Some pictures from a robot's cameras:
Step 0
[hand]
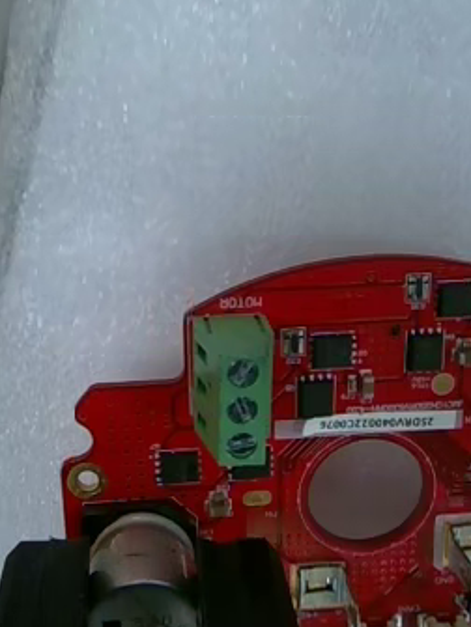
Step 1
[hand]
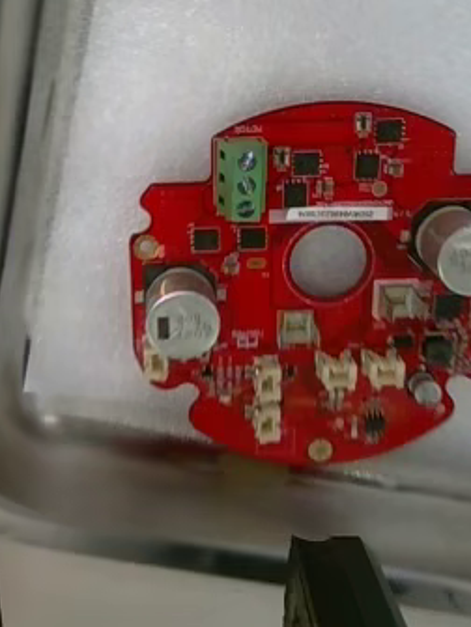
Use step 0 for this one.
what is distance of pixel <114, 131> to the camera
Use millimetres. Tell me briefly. Looking through the camera, pixel <114, 131> is about 108 mm away.
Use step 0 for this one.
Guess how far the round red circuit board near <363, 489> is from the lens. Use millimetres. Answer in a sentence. From where the picture was taken, the round red circuit board near <363, 489> is about 126 mm away.
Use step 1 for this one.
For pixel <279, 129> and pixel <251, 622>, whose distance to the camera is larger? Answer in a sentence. Out of pixel <279, 129> and pixel <251, 622>, the one further from the camera is pixel <251, 622>.
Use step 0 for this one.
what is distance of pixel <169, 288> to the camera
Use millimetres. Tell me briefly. Measured from the camera, pixel <169, 288> is 120 mm away.
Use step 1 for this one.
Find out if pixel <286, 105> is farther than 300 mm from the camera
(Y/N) N
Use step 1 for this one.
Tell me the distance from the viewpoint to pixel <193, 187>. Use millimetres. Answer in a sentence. As far as I can tell, pixel <193, 187> is 164 mm from the camera.
